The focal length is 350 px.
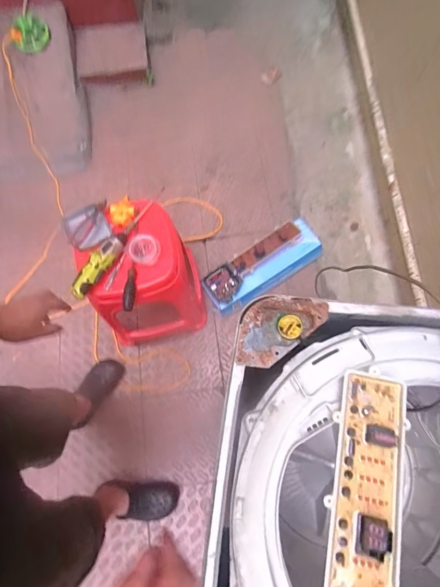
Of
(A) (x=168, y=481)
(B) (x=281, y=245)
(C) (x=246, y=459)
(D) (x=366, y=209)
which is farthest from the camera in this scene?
(D) (x=366, y=209)

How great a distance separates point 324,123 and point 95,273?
1.396 m

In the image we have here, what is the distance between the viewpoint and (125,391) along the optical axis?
1342 millimetres

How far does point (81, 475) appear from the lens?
1247 mm

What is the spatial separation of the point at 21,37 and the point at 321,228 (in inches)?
64.79

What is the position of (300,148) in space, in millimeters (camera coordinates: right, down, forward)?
(386, -698, 1668)

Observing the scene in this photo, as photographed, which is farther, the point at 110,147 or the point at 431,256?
the point at 110,147

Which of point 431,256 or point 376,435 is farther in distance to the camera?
point 431,256

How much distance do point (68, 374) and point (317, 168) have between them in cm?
144.4

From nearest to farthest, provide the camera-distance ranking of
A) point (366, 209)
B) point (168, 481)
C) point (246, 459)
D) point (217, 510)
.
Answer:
point (217, 510) → point (246, 459) → point (168, 481) → point (366, 209)

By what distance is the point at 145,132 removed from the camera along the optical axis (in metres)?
1.704

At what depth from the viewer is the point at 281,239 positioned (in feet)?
4.538

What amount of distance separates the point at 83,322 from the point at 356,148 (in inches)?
57.29

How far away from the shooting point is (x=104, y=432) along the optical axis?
1.300 metres

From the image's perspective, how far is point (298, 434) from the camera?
0.486 metres

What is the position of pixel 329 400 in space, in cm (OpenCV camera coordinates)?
(15.4, 15.1, 48.9)

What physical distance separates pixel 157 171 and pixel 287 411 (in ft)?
4.703

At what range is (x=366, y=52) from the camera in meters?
1.535

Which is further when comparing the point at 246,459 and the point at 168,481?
the point at 168,481

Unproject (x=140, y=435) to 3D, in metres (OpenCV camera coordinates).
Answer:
(-0.298, 0.531, 1.298)

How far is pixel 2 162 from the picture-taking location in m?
1.666

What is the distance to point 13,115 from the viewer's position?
161.8 centimetres

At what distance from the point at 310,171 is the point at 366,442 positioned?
4.677 ft
